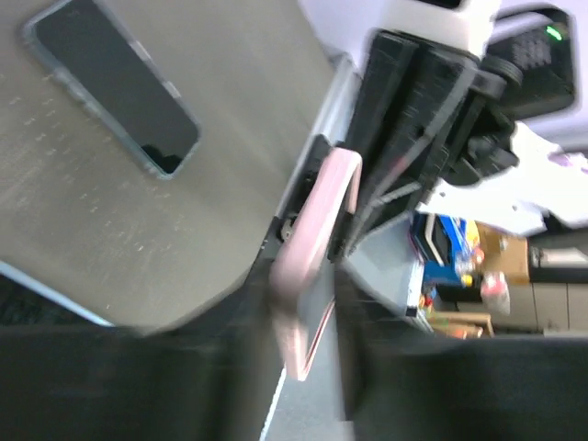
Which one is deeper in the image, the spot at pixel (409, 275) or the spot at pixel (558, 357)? the spot at pixel (409, 275)
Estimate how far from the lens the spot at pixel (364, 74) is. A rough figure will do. 21 centimetres
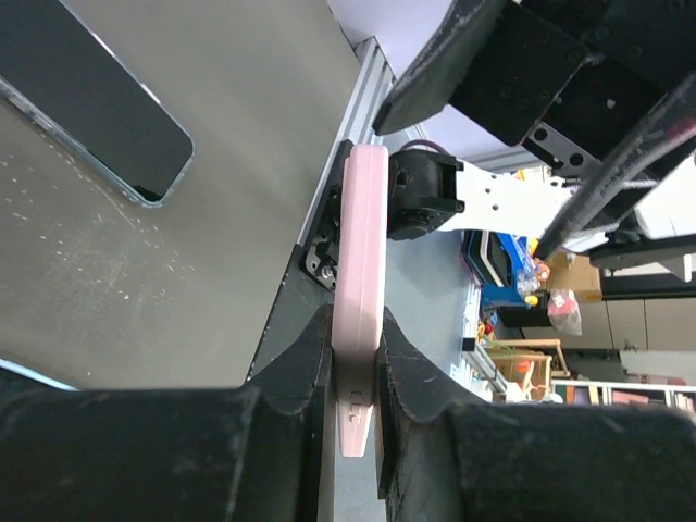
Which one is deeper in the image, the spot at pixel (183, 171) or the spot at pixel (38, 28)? the spot at pixel (183, 171)
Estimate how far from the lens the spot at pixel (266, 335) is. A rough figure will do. 41 centimetres
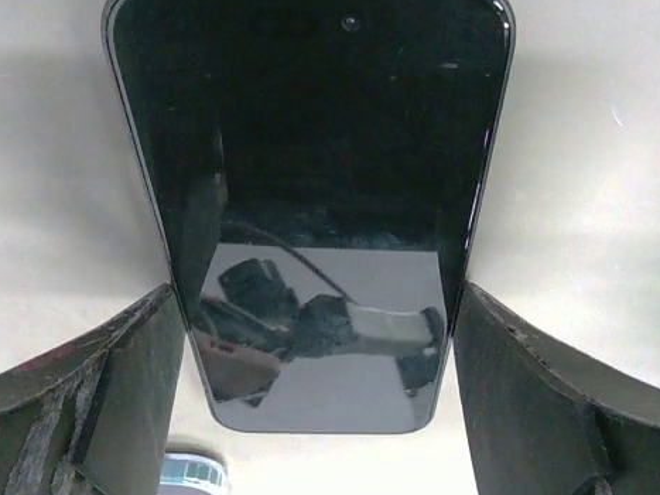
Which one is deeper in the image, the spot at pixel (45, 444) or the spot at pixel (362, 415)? the spot at pixel (362, 415)
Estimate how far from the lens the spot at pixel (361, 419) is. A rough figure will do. 18 centimetres
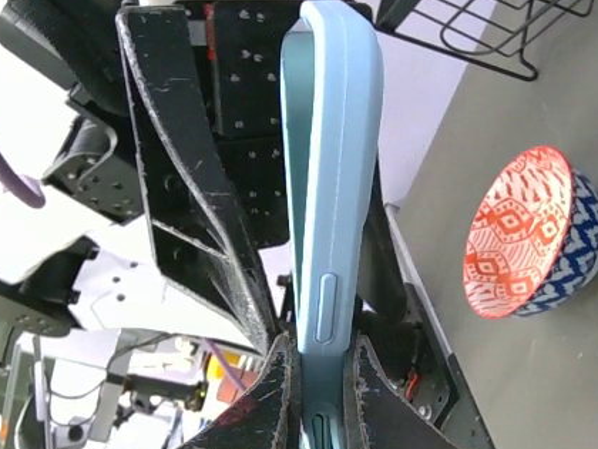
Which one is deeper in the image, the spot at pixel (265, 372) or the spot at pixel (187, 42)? the spot at pixel (187, 42)
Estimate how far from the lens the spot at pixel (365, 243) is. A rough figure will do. 20 centimetres
